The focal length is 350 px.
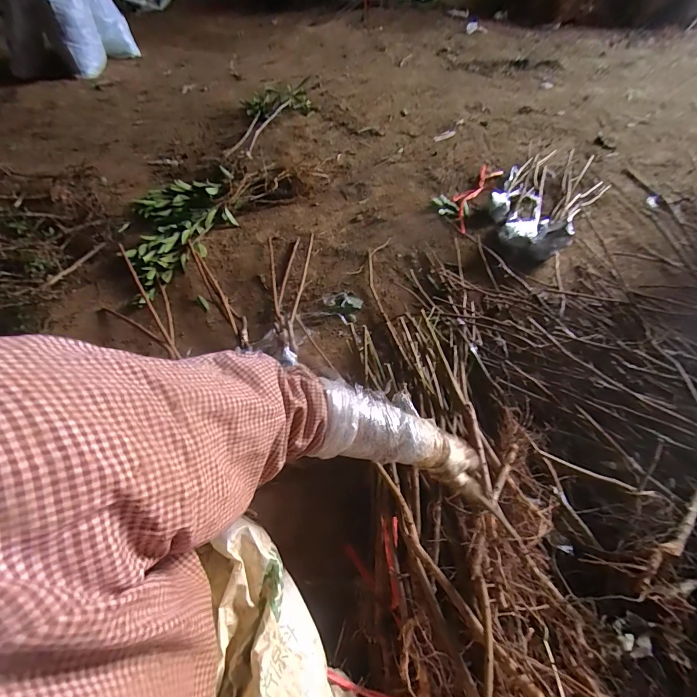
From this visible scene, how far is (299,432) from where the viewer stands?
0.363 meters

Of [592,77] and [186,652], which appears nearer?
[186,652]

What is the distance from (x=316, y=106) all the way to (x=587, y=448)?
6.154 feet

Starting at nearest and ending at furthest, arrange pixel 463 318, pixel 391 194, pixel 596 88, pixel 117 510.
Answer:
pixel 117 510 < pixel 463 318 < pixel 391 194 < pixel 596 88

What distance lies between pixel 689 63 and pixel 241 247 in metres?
2.529

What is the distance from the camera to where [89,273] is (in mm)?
1166

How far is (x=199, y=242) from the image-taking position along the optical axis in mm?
1284

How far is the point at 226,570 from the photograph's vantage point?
1.248 feet

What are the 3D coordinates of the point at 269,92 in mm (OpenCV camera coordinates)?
(-389, -1269, 1746)

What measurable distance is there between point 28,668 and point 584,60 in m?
2.893

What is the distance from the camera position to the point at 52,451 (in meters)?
0.141

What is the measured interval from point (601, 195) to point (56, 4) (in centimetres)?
270.9

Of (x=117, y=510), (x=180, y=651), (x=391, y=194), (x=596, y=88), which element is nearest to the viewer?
(x=117, y=510)

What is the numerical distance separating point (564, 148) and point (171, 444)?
193.3 cm

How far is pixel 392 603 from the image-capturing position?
56.0 cm

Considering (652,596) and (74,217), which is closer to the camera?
(652,596)

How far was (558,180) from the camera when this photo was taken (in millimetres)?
1402

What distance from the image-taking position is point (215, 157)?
60.85 inches

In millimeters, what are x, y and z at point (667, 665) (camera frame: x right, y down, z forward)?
(474, 472, 524)

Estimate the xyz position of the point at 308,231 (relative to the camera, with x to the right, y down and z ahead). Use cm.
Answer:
(-15.1, -43.6, 131.6)

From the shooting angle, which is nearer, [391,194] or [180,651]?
[180,651]

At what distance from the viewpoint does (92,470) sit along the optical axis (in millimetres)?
150

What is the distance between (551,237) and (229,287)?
3.473 ft
